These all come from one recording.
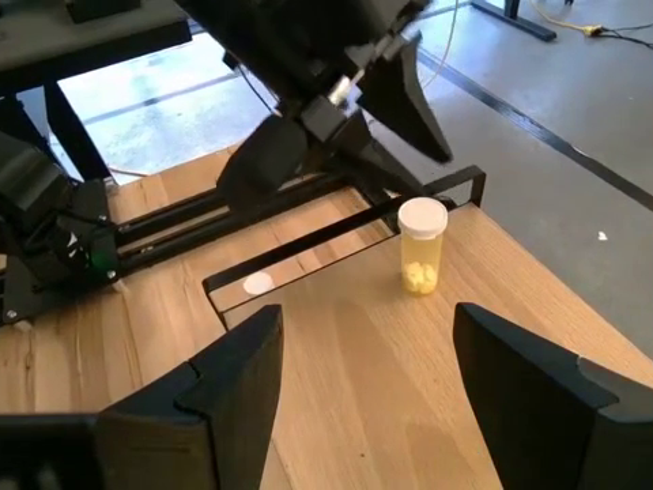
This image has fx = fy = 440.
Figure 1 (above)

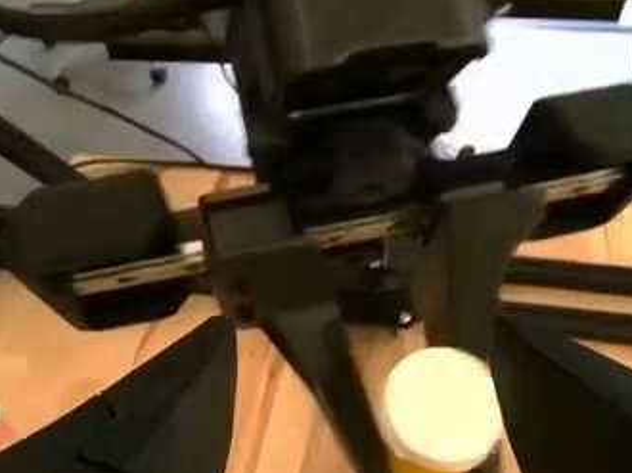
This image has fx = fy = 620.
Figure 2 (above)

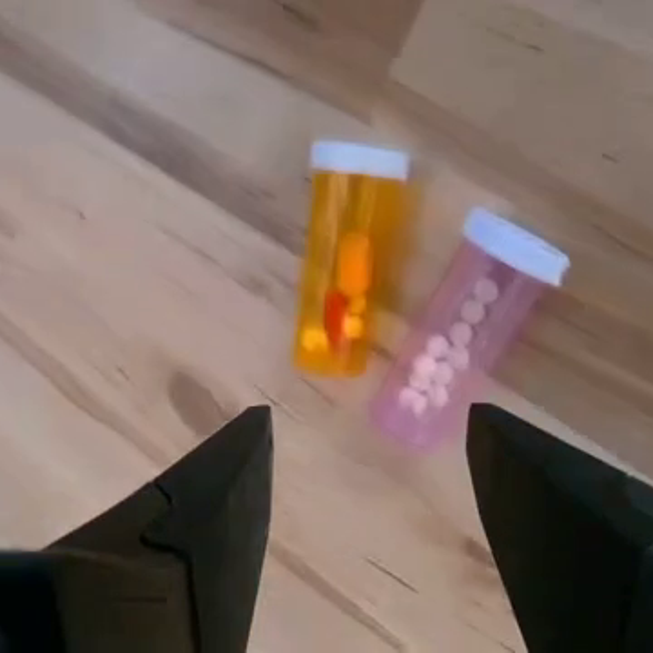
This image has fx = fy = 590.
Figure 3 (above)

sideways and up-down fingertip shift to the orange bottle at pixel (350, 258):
left by 0.003 meters, up by 0.015 meters
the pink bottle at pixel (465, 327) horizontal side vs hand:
right
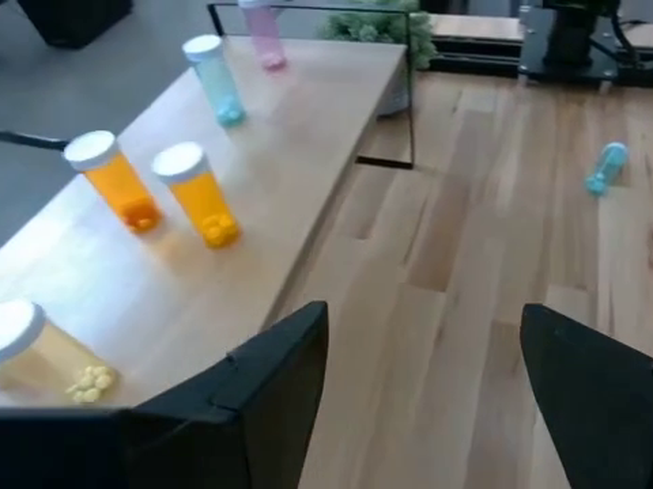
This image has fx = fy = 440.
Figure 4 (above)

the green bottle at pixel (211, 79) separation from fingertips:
0.291 meters
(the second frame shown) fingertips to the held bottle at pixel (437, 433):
right by 0.015 meters, down by 0.030 meters, forward by 0.012 meters
